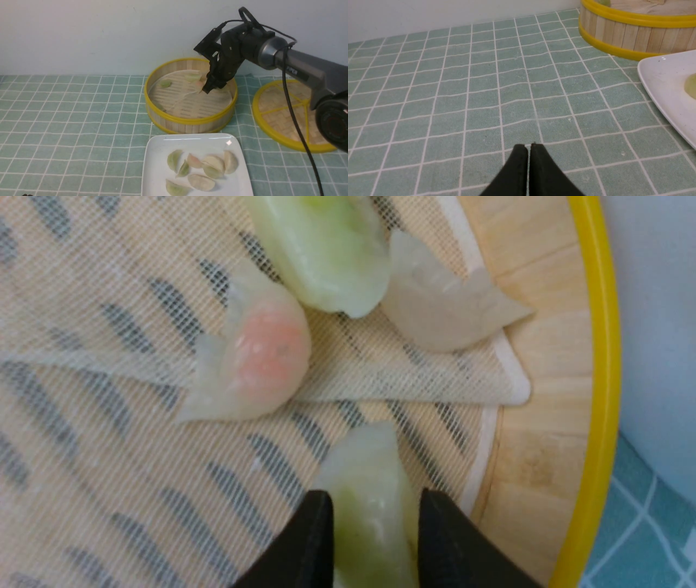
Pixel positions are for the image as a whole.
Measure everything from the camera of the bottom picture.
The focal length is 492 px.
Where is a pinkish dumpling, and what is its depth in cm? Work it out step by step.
Position in the image: (260, 353)
Edge pixels: (218, 419), (288, 291)
Size in pixels = √((288 - 218)² + (419 - 291)²) = 146 px
Physical size ≈ 4.0 cm
Distance from the camera = focal length · physical size / size in pixels = 492 · 4.0 / 146 = 13.5 cm
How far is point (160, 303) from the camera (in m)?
0.132
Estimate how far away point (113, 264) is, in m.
0.129
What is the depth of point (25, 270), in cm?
12.2
